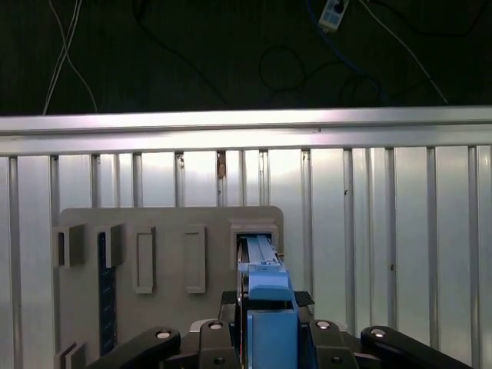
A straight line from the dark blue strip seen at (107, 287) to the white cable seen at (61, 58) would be 1183 mm long.
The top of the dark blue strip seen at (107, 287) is 29 mm above the table.
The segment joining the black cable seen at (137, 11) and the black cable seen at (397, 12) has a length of 962 mm.
